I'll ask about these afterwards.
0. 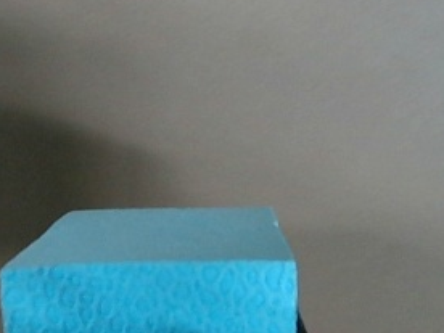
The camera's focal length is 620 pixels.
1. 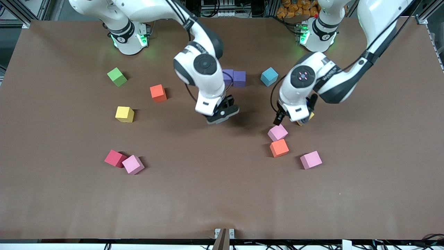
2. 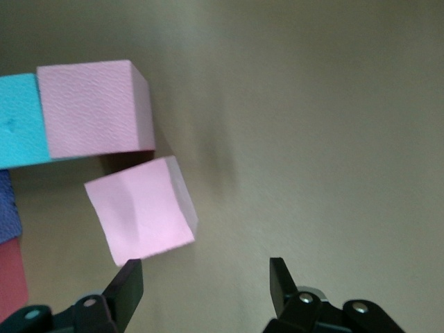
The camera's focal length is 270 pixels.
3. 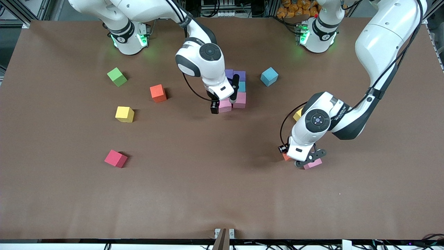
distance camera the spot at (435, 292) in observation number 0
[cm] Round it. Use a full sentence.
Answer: The distance between the camera and the spot at (435, 292) in observation number 0 comes out to 30 cm.
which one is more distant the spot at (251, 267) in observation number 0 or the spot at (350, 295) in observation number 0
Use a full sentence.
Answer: Of the spot at (251, 267) in observation number 0 and the spot at (350, 295) in observation number 0, the one with the larger depth is the spot at (350, 295) in observation number 0.
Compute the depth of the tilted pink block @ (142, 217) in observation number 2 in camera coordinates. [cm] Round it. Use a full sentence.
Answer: The tilted pink block @ (142, 217) in observation number 2 is at a depth of 19 cm.
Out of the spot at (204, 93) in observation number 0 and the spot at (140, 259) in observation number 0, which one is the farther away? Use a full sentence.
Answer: Of the two, the spot at (204, 93) in observation number 0 and the spot at (140, 259) in observation number 0, the farther is the spot at (204, 93) in observation number 0.
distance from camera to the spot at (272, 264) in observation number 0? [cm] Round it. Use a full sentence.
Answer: The distance between the camera and the spot at (272, 264) in observation number 0 comes out to 12 cm.
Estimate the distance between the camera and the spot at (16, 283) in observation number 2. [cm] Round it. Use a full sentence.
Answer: The spot at (16, 283) in observation number 2 has a depth from the camera of 24 cm.
